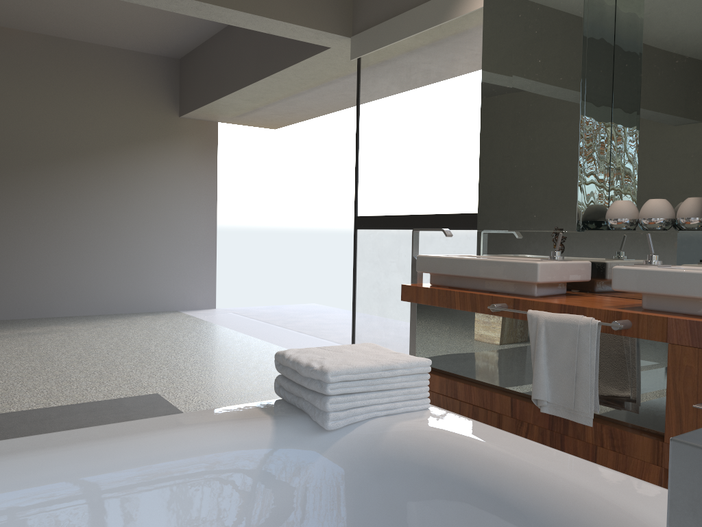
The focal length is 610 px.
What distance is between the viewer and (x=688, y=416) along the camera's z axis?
1869mm

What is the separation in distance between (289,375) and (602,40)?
2188 millimetres

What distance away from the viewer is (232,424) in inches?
55.4

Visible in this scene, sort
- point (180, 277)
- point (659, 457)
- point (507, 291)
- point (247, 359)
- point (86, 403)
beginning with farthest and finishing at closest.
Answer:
point (180, 277) → point (247, 359) → point (86, 403) → point (507, 291) → point (659, 457)

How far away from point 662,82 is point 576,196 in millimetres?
600

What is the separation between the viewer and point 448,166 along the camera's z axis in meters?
5.99

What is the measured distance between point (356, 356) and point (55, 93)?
20.3 ft

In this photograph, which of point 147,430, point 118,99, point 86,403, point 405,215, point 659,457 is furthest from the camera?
point 118,99

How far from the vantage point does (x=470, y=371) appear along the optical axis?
270cm

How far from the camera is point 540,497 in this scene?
3.65 feet

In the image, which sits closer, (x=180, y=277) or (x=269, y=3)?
(x=269, y=3)

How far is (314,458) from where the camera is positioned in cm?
140

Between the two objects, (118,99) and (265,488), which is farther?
(118,99)

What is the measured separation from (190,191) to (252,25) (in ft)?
12.0

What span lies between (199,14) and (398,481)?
3365mm

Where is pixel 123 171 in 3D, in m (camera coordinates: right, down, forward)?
(-2.59, -0.97, 6.91)

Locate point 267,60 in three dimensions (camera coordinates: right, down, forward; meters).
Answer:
(-0.73, -1.72, 5.30)

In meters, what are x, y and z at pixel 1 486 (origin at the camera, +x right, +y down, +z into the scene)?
(-0.64, 0.42, 1.11)

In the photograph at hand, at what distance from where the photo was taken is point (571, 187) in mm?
2729

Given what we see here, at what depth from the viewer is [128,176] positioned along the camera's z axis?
6948mm

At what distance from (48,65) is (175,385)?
14.6 feet

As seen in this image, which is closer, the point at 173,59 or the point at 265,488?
the point at 265,488

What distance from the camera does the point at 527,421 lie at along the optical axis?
7.80 feet
